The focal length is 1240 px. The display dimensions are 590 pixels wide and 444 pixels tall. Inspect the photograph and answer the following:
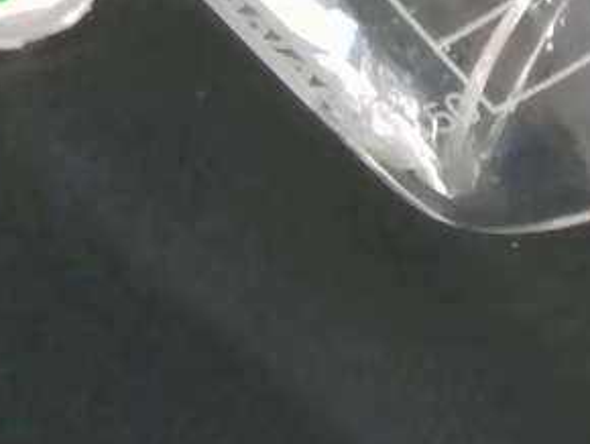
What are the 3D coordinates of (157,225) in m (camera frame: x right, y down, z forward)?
(-0.030, 0.001, 0.268)

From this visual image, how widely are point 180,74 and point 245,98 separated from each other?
0.02 meters

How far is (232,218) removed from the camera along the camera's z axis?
27.9 cm

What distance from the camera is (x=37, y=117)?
0.26 metres

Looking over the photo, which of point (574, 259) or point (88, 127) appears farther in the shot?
point (574, 259)

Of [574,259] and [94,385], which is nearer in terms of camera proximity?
[94,385]

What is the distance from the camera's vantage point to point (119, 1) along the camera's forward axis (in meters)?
0.27

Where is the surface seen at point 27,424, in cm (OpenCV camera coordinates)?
(-5.3, 4.0, 24.5)

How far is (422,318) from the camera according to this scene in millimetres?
304

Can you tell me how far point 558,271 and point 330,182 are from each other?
0.07 m

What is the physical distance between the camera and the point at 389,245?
0.30 meters

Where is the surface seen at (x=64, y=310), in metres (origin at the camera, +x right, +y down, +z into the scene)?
(-0.047, 0.018, 0.253)

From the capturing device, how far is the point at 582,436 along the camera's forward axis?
0.33 m

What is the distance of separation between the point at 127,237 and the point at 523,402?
0.12m

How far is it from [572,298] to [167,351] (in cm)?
12.1

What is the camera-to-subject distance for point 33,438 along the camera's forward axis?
0.804 ft

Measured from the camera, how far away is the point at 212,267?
27.4 cm

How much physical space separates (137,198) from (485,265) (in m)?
0.10

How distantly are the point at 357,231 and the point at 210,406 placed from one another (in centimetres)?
5.8

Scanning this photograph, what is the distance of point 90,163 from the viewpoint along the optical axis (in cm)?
26.1
